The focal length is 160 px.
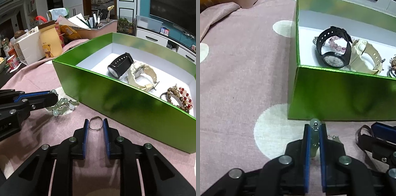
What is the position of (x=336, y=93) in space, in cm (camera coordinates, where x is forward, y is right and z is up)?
(13.6, 3.3, 0.4)

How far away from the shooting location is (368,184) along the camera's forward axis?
60 mm

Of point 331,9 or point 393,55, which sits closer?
point 331,9

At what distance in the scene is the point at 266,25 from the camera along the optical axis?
0.921ft

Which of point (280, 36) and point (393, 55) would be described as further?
point (393, 55)

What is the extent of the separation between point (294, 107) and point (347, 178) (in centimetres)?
9.1

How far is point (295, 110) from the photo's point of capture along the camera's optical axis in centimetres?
15.6

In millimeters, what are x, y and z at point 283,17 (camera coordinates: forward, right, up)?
(314, -34, 172)

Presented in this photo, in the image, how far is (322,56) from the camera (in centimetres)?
22.6

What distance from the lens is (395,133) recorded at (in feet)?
0.46

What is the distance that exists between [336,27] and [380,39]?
0.485 feet

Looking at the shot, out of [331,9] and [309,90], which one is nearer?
[309,90]

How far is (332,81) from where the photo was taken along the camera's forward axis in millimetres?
124

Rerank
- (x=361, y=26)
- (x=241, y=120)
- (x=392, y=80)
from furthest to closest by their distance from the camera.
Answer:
1. (x=361, y=26)
2. (x=241, y=120)
3. (x=392, y=80)

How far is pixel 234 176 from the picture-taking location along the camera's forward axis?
0.07 m

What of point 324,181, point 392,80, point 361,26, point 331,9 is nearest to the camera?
point 324,181

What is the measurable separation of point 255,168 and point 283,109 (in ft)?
0.23

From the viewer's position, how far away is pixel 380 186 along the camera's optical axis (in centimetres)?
6.4

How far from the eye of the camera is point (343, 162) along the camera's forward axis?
0.254ft

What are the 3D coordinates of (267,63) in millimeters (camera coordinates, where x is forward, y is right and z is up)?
(217, -42, 47)

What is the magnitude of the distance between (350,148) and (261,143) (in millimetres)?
90

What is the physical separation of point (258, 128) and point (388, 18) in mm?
317

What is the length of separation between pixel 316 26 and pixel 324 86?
208mm
